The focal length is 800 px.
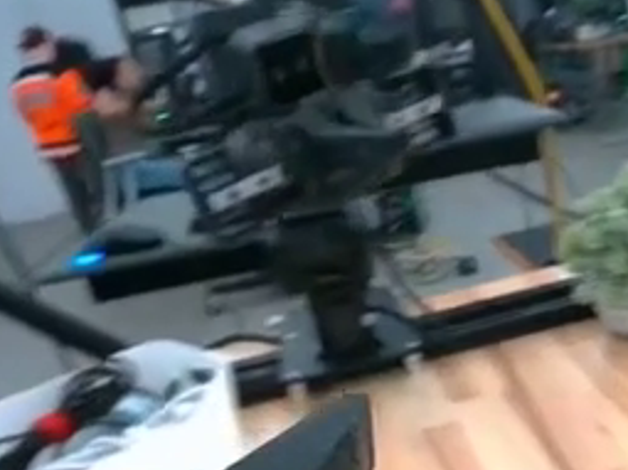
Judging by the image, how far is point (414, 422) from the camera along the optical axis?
2.026 feet

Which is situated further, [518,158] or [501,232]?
[501,232]

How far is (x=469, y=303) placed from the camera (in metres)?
0.791

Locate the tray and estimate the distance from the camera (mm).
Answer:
[11, 463], 586 mm

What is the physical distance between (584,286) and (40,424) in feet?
1.407

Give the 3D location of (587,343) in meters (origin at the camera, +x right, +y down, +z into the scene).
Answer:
(0.242, 0.096, 0.675)

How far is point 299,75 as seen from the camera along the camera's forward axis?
0.528 m

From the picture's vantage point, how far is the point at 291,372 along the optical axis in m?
0.733

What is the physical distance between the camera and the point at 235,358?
0.819 metres

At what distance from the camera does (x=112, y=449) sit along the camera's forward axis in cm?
58.4

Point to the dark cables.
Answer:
[82,402]

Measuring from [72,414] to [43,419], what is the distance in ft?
0.080

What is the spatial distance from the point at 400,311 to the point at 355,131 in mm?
334

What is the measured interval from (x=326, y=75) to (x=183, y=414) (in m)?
0.262

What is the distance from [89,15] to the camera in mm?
5189

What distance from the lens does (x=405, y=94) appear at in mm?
545

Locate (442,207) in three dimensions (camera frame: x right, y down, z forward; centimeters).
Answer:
(67.2, -14.0, 412.6)

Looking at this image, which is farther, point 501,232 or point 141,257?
point 501,232

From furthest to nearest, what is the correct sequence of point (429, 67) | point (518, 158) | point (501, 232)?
point (501, 232) > point (518, 158) > point (429, 67)
